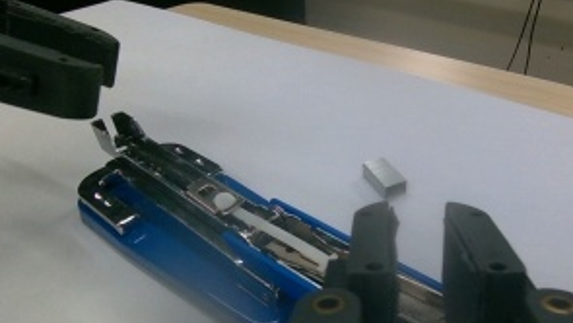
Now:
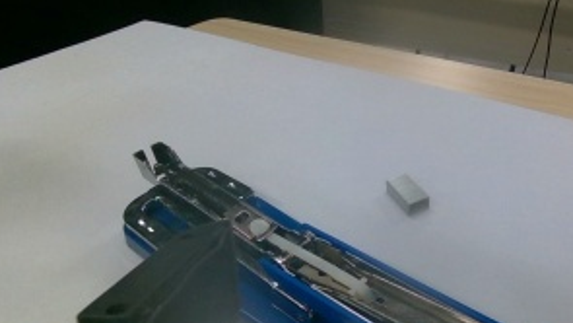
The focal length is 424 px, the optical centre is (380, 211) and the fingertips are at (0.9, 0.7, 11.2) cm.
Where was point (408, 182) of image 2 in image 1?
[385, 165]
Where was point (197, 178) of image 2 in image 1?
[162, 152]
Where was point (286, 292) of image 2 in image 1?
[251, 270]
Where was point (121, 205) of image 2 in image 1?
[77, 178]
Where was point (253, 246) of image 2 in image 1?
[217, 220]
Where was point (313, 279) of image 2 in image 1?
[281, 255]
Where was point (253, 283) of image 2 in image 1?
[216, 260]
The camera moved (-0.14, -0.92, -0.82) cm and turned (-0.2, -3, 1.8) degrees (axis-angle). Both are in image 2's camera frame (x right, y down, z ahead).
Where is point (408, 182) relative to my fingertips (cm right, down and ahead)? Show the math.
Match in image 1: (385, 165)
Lens distortion: small
Without the rotation = (385, 165) rotated by (0.2, 3, -1.8) degrees = (406, 163)
Disparity in y = 163 - 182 = -19 px
Pixels from centre = 163 - 211 = -48 px
Depth = (focal length * move down - pixels from centre * move ahead) / disparity = (424 * (-0.92) - (-48) * (-0.82)) / (-19) = (-390.08 - 39.36) / (-19) = -429.44 / (-19) = 22.6 cm
Right of the camera = (x - centre x) * depth / focal length = (408 - 380) * 22.6 / 424 = 1.5 cm
Down from the camera = (y - centre y) * depth / focal length = (182 - 211) * 22.6 / 424 = -1.5 cm
From the fingertips = (right, down, depth) - fingertips = (1.5, -1.5, 22.6) - (0.9, 0.7, 11.2) = (0.6, -2.2, 11.4) cm
Between the fingers? no
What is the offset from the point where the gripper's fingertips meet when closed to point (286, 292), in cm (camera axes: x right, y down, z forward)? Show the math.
Match in image 1: (251, 270)
Lens distortion: small
Without the rotation = (251, 270) rotated by (0.2, 3, -1.8) degrees = (277, 271)
Disparity in y = 271 - 292 = -21 px
Pixels from centre = 271 - 211 = 60 px
Depth = (focal length * move down - pixels from centre * move ahead) / disparity = (424 * (-0.92) - 60 * (-0.82)) / (-21) = (-390.08 - (-49.2)) / (-21) = -340.88 / (-21) = 16.2 cm
Right of the camera = (x - centre x) * depth / focal length = (286 - 380) * 16.2 / 424 = -3.6 cm
Down from the camera = (y - centre y) * depth / focal length = (292 - 211) * 16.2 / 424 = 3.1 cm
From the fingertips = (right, down, depth) - fingertips = (-3.6, 3.1, 16.2) - (0.9, 0.7, 11.2) = (-4.5, 2.4, 5.0) cm
Between the fingers? no
